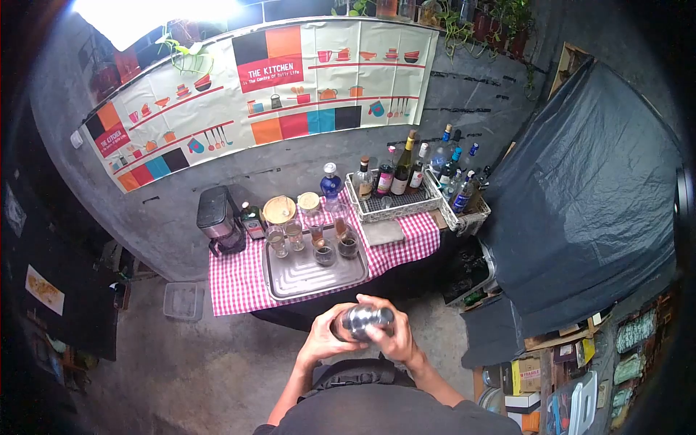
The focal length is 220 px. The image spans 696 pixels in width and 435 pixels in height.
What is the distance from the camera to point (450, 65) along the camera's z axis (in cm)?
68.6

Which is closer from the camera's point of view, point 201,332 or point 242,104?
point 242,104

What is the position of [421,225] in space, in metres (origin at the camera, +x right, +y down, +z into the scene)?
(0.330, 0.034, 0.988)

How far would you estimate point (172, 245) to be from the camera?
38.99 inches

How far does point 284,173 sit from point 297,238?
12.00 inches

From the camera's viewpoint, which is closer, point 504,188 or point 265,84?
point 265,84

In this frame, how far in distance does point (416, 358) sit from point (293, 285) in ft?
2.078

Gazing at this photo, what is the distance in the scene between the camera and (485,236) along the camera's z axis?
108.7cm

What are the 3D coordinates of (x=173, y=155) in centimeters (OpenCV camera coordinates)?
(-70.3, -25.4, 66.1)

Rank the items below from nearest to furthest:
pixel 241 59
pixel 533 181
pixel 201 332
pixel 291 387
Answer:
pixel 291 387, pixel 241 59, pixel 533 181, pixel 201 332

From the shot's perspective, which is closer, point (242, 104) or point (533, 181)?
point (242, 104)

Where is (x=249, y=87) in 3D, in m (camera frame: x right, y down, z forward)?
(-0.331, -0.435, 0.599)

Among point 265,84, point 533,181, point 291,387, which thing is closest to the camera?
point 291,387

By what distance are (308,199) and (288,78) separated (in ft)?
1.843

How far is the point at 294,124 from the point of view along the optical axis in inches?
30.59

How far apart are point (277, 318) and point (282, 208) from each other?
0.497m

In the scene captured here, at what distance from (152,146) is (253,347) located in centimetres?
136.0

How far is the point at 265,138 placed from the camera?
2.558ft

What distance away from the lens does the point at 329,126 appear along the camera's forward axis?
0.821 m

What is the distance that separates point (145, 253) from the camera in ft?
3.165

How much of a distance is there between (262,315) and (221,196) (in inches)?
20.57

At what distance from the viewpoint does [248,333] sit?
1.319 m

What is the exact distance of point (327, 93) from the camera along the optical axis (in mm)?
714
